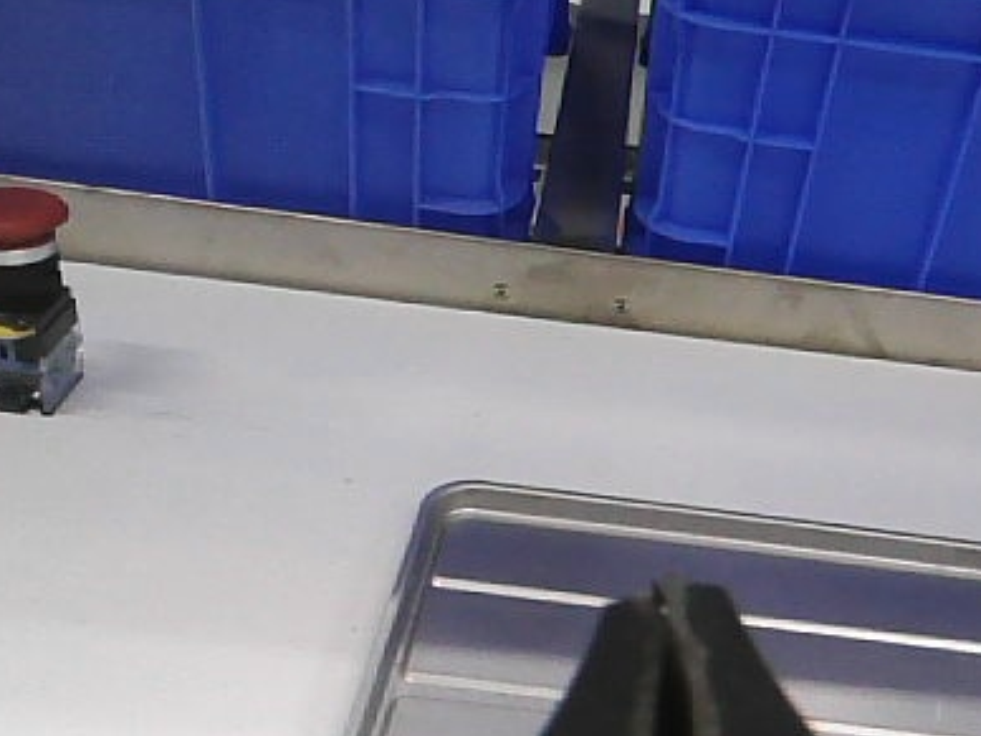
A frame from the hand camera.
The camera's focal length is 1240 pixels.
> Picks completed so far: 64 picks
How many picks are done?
64 picks have been completed so far.
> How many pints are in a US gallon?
There are 8 US pints in a US gallon.
> My fingers vs the tray at (x=805, y=656): how far apart, left to right?
4.6 cm to the right
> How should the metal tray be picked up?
Grip it firmly by its raised rim and keep it level while lifting.
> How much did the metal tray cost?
Can't tell from the photo.
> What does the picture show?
A white work surface with a ridged metal tray, a red-topped push button at the left, blue plastic bins behind a metal rail, and dark gripper tips at the bottom.
